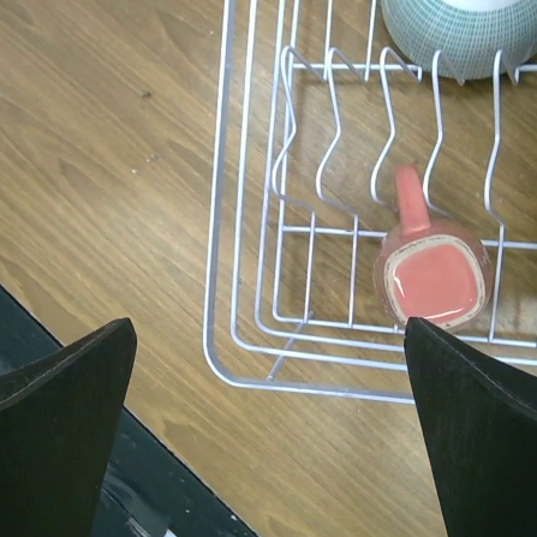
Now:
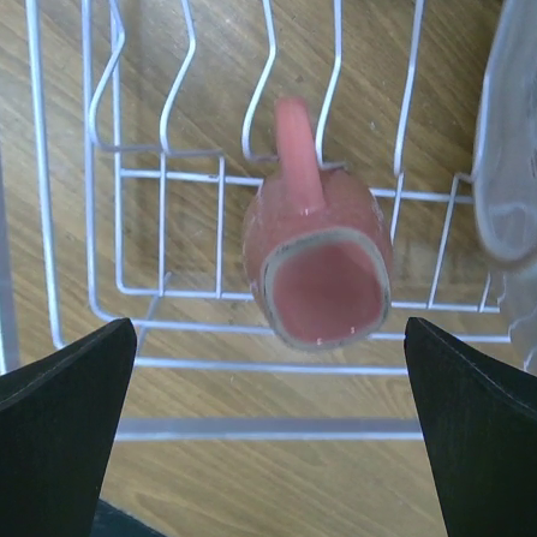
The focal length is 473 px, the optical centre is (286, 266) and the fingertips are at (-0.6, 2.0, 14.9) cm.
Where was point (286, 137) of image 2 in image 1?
[402, 187]
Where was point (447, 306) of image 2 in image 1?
out of view
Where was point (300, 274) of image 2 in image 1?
[413, 269]
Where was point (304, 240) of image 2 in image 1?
[415, 244]
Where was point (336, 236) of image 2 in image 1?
[438, 240]
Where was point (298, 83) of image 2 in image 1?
[415, 164]
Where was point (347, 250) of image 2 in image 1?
[447, 251]
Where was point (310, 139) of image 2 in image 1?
[419, 186]
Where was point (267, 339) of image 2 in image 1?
[387, 372]
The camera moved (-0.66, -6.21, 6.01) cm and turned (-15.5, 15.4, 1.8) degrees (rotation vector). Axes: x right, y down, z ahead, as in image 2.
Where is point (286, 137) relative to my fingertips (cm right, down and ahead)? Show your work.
In image 1: (402, 187)
Lens distortion: small
Corrected for the turn = (402, 187) rotated by (15.5, -15.4, -1.8) degrees = (271, 48)
Disparity in y = 48 - 137 = -89 px
Pixels from centre = 48 - 266 = -218 px
Depth = (focal length × move down - pixels from centre × move ahead) / disparity = (473 × (-6.21) - (-218) × 6.01) / (-89) = (-2937.33 - (-1310.18)) / (-89) = -1627.15 / (-89) = 18.3 cm
Right of the camera = (x - centre x) × depth / focal length = (286 - 286) × 18.3 / 473 = 0.0 cm
Down from the camera = (y - centre y) × depth / focal length = (137 - 266) × 18.3 / 473 = -5.0 cm
Offset = (right, down, depth) - fingertips = (0.0, -5.0, 18.3) - (-0.6, 2.0, 14.9) = (0.6, -7.0, 3.4) cm
Would the fingertips close on that exact spot? no
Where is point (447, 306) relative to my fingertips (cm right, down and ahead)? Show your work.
In image 1: out of view, so can't triangulate
Estimated depth ≈ 29.1 cm
Right of the camera = (x - centre x) × depth / focal length = (447 - 286) × 29.1 / 473 = 9.9 cm
Down from the camera = (y - centre y) × depth / focal length = (306 - 266) × 29.1 / 473 = 2.5 cm
Offset = (right, down, depth) - fingertips = (9.9, 2.5, 29.1) - (-0.6, 2.0, 14.9) = (10.5, 0.5, 14.2) cm
Would the fingertips close on that exact spot? no
